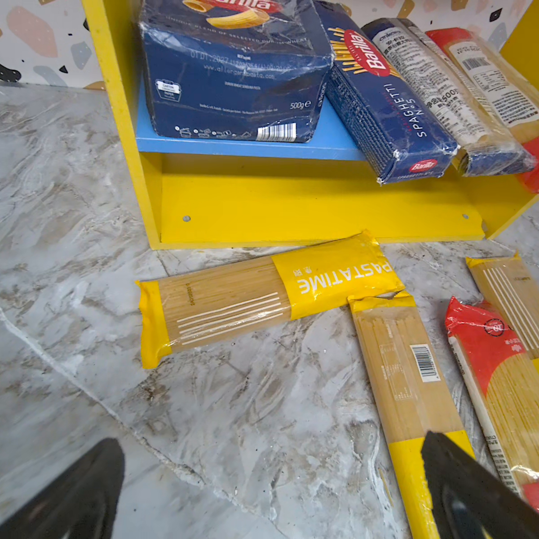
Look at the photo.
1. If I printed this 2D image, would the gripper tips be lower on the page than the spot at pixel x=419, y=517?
No.
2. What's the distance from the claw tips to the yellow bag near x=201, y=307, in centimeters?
That's about 23.3cm.
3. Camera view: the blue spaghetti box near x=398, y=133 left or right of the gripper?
It's right for the blue spaghetti box near x=398, y=133.
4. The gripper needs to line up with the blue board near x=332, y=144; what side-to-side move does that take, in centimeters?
From here, 6.0cm right.
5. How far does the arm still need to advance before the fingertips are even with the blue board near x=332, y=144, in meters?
The blue board near x=332, y=144: 0.256m.
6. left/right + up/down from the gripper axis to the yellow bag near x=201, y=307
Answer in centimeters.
Move the gripper 7.2cm left and 7.3cm down.
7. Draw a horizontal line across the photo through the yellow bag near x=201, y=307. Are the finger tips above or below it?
The finger tips appear below the yellow bag near x=201, y=307 in the photo.
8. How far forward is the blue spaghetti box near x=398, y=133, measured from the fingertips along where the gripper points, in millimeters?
About 219mm.
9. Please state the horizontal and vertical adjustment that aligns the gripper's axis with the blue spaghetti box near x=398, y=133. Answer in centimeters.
You'd move 10.8cm right and 8.0cm up.
